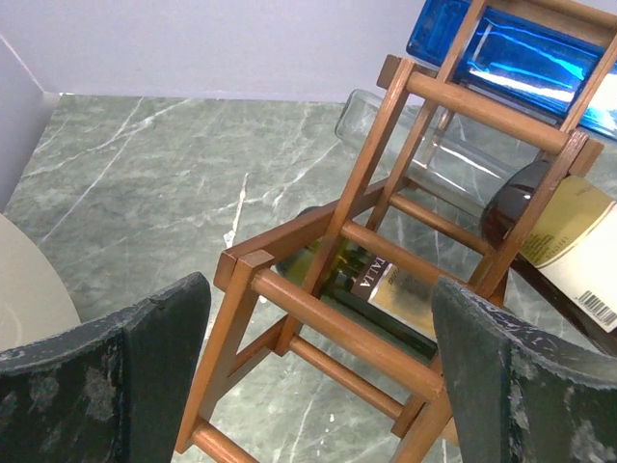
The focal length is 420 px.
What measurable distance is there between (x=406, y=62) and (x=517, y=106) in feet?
0.55

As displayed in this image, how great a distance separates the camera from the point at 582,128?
0.34m

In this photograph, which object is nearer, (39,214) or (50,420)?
(50,420)

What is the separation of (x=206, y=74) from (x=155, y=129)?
0.317ft

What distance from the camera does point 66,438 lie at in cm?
6.9

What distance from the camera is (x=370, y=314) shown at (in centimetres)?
31.6

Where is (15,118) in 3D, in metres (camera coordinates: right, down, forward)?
(-0.381, -0.148, 0.566)

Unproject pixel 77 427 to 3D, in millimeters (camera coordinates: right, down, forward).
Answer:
(-39, 33, 72)

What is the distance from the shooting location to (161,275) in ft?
1.49

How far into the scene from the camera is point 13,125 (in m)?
0.56

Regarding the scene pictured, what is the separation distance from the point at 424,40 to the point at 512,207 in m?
0.20

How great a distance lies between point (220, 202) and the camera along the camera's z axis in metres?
0.49

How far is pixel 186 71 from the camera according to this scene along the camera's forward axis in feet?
1.78

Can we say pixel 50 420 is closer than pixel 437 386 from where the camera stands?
Yes

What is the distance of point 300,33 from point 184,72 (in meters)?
0.17

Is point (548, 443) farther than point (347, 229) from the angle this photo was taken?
No

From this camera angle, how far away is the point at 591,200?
23.7 centimetres
